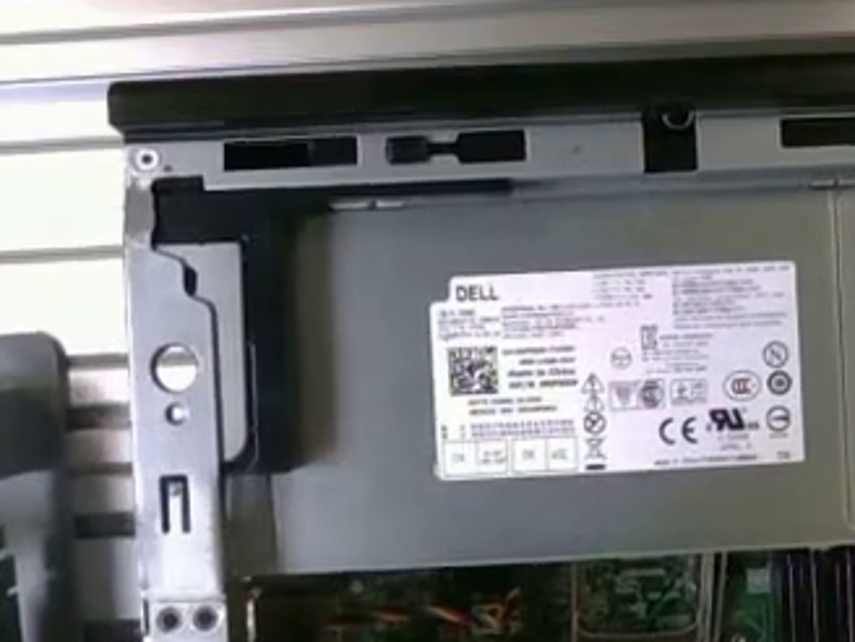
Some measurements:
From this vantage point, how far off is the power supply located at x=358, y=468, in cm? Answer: 21.6
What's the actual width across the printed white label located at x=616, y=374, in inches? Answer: 1.7
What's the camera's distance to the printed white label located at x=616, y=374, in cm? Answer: 21.6
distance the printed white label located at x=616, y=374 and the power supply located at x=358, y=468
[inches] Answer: 2.3
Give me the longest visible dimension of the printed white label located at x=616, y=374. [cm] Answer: 7.7
